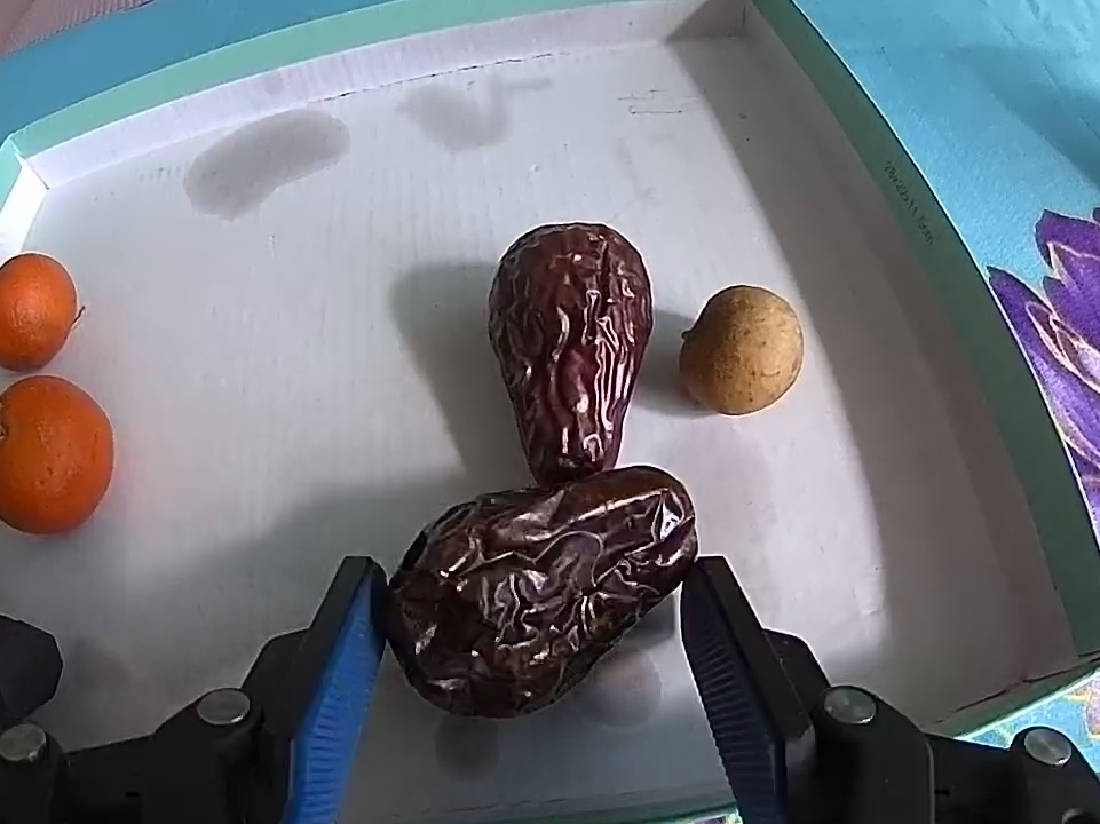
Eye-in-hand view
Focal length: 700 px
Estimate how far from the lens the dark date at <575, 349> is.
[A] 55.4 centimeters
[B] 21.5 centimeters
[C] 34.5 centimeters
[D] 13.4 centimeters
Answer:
D
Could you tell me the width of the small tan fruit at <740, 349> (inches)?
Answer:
1.0 inches.
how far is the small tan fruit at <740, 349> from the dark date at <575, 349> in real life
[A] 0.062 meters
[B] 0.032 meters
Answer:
B
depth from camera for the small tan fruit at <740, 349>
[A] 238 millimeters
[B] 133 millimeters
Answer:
B
